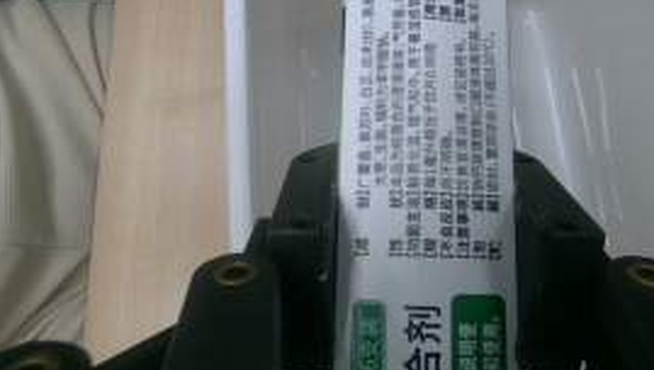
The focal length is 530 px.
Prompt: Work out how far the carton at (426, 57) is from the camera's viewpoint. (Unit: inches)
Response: Roughly 3.6 inches.

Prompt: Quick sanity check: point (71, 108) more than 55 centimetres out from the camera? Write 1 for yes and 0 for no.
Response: 0

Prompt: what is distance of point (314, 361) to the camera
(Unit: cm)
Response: Roughly 8.2 centimetres.

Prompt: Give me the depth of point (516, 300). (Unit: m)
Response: Roughly 0.082 metres.

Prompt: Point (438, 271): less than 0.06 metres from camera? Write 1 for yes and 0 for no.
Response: 0

